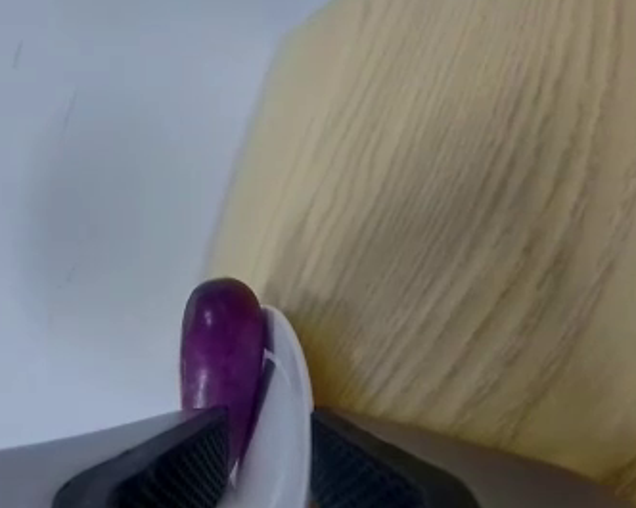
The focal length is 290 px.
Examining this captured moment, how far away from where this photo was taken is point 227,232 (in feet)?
1.08

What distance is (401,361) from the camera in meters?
0.10

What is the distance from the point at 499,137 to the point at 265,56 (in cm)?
35.7

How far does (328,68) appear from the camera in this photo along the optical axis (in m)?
0.20

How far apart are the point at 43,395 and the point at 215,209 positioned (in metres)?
0.58

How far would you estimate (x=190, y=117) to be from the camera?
0.33 meters

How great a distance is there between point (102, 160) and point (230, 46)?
223 millimetres

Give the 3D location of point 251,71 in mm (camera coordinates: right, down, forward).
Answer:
(-78, -239, 337)

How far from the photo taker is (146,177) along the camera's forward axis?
341mm

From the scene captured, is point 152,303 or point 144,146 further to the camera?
point 152,303

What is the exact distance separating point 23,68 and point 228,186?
1.055ft

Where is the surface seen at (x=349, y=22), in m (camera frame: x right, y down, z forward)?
(0.029, -0.169, 0.183)

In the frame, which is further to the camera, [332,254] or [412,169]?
[332,254]

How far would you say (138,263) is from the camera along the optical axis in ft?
1.27

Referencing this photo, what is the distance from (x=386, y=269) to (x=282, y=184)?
134 mm

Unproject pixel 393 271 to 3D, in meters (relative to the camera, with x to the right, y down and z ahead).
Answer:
(0.028, 0.006, 0.108)

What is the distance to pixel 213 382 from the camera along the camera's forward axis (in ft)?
0.37

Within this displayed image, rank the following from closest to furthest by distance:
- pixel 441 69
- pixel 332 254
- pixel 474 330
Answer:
pixel 474 330
pixel 441 69
pixel 332 254

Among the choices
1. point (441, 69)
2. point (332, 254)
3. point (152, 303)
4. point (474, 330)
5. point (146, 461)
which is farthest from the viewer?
point (152, 303)

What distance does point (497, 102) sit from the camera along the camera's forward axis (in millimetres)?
84

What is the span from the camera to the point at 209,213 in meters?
0.40

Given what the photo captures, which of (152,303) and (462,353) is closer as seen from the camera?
(462,353)
